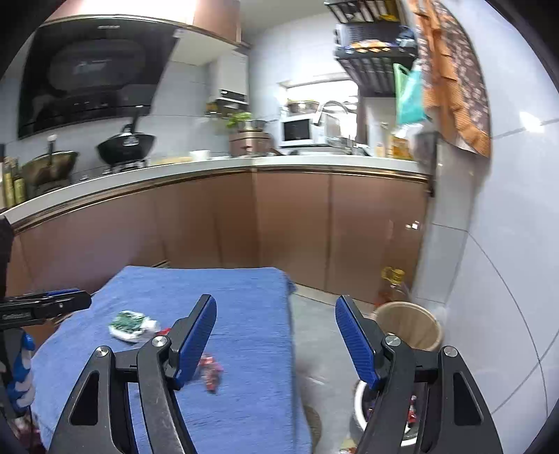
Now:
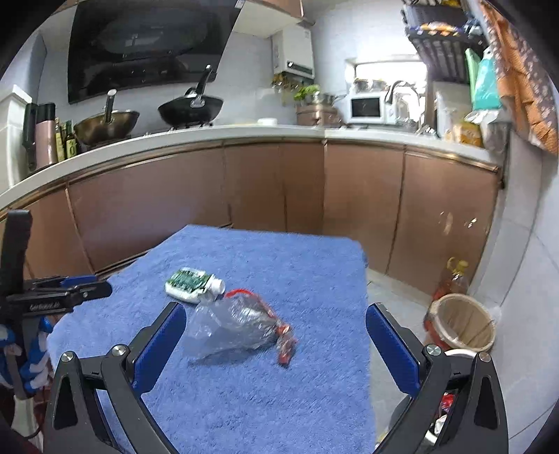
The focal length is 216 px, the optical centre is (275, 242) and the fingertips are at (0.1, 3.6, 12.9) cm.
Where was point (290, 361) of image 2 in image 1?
[216, 387]
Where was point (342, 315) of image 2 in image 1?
[263, 343]
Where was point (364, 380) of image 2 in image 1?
[285, 399]
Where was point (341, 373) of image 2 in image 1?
[263, 395]
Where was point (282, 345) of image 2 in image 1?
[207, 375]
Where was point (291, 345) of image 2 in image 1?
[216, 374]
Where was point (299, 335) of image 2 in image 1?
[224, 364]
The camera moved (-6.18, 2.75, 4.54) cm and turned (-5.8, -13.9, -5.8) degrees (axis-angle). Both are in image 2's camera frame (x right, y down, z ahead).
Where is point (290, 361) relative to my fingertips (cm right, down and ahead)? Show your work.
Same point in image 1: (216, 387)
Lens distortion: too large to triangulate
Estimated depth ~ 26.4 cm
Right of the camera ~ 2.0 cm
Down from the camera ~ 16.3 cm
From the fingertips = (right, down, depth) - fingertips = (2.0, 16.3, 26.4) - (0.1, 3.6, 12.9) = (1.9, 12.7, 13.5) cm
Between the fingers? no
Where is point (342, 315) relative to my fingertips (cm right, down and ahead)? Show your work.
Same point in image 1: (263, 343)
Lens distortion: too large to triangulate
Estimated depth ~ 33.8 cm
Right of the camera ~ 11.4 cm
Down from the camera ~ 12.2 cm
From the fingertips = (right, down, depth) - fingertips = (11.4, 12.2, 33.8) - (0.1, 3.6, 12.9) = (11.3, 8.6, 20.9) cm
Between the fingers? no
